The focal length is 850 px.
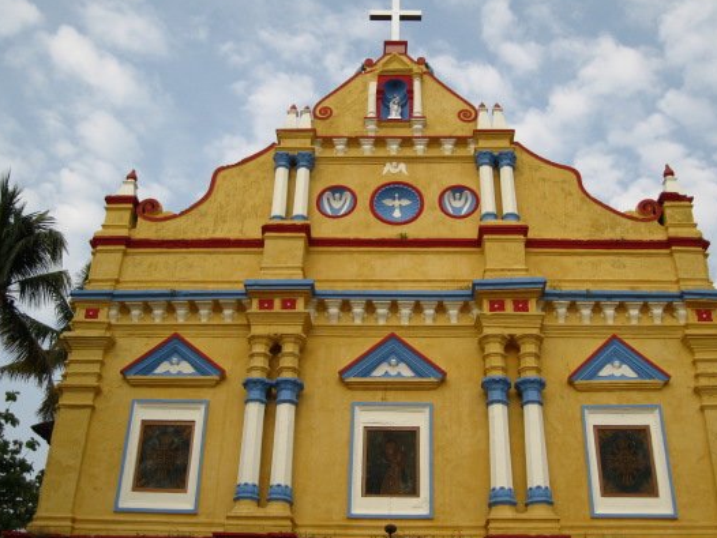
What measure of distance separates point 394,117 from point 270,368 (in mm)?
5990

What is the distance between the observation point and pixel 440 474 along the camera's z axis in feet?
41.6

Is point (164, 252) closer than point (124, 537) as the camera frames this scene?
No

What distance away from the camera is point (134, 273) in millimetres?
14802

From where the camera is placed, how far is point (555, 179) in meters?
15.8

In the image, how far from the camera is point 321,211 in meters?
15.6

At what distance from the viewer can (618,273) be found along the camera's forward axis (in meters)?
14.5

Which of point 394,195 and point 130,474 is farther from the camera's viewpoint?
point 394,195

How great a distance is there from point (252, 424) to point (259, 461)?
565 millimetres

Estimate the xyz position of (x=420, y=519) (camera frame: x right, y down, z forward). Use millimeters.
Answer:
(904, 3657, 12259)

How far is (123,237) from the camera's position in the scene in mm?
15014

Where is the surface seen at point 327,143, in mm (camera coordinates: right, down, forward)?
(-587, -2398, 16272)

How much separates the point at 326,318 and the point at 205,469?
124 inches

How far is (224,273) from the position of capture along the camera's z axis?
580 inches

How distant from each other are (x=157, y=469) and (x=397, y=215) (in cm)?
608

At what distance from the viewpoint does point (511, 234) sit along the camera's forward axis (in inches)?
571

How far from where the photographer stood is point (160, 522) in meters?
12.4

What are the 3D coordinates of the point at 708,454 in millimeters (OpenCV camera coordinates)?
(5256, 2786, 12635)

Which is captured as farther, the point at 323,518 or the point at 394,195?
the point at 394,195

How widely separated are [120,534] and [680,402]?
8.73 m

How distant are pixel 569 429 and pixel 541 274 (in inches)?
111
